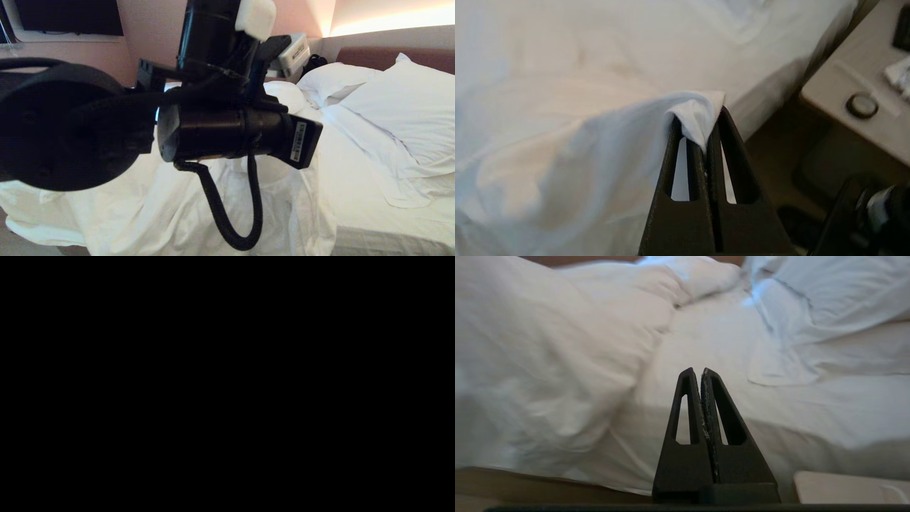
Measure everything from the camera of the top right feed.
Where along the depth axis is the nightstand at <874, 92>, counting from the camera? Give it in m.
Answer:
Roughly 0.642 meters.
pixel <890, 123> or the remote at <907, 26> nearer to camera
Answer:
Pixel <890, 123>.
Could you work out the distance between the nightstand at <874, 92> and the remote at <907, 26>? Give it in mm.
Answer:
Roughly 261 millimeters.
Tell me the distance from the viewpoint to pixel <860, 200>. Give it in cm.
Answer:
Roughly 52.2 centimeters.
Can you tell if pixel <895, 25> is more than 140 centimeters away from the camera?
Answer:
No.
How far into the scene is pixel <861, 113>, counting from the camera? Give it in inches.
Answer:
Roughly 23.7 inches.
